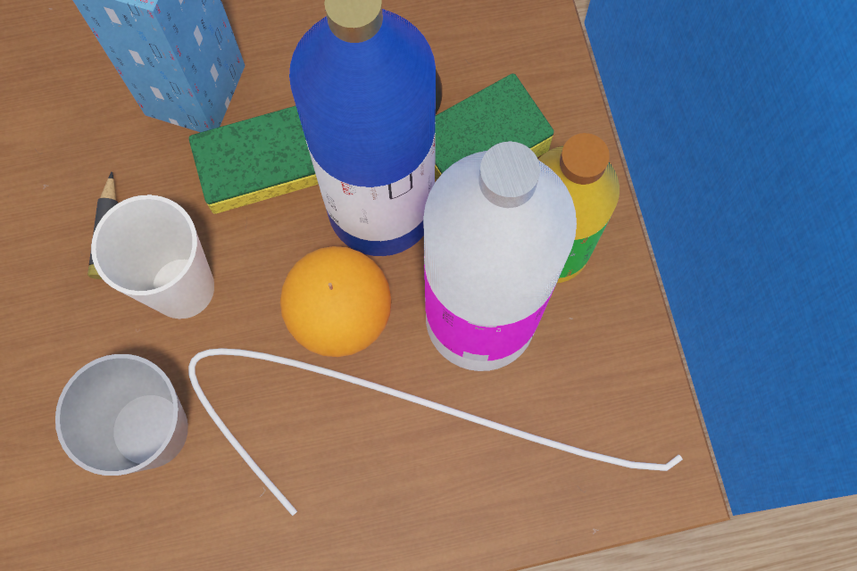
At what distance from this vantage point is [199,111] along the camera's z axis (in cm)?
80.8

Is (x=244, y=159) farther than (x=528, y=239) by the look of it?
Yes

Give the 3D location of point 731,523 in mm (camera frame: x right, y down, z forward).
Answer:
(434, 341, 1462)

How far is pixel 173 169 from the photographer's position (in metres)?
0.85

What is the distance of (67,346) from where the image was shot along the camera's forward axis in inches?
31.72

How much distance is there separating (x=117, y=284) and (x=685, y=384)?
43.3 centimetres

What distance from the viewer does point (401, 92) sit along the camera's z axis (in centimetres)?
58.7

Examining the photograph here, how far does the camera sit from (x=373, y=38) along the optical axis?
0.55 meters

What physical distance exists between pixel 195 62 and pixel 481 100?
0.740 ft

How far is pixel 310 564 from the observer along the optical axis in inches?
29.96

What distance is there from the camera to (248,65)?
2.857ft

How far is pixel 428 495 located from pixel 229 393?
6.84 inches

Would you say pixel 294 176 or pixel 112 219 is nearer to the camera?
pixel 112 219

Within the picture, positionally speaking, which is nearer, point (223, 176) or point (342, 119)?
point (342, 119)

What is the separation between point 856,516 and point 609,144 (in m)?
0.89

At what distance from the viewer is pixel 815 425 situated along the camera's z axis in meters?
1.10

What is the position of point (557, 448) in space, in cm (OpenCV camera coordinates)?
(9.9, 12.4, 78.0)

